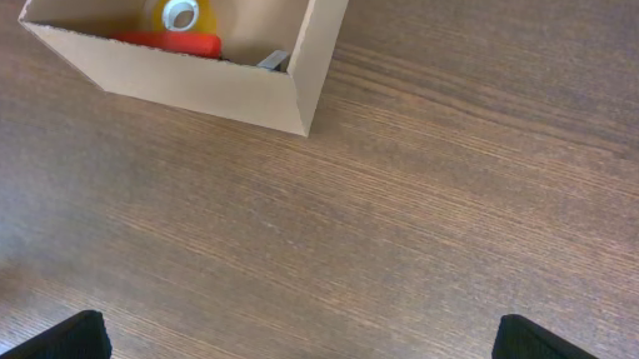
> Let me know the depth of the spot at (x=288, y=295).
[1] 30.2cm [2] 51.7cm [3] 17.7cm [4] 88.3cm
1
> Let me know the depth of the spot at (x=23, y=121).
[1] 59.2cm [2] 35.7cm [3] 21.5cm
2
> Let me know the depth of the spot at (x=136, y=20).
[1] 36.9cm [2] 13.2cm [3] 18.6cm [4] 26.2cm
1
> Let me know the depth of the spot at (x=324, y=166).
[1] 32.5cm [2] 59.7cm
1
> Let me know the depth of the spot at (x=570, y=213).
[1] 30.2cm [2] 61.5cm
1
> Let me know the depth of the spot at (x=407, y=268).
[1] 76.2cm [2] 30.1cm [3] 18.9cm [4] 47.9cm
2
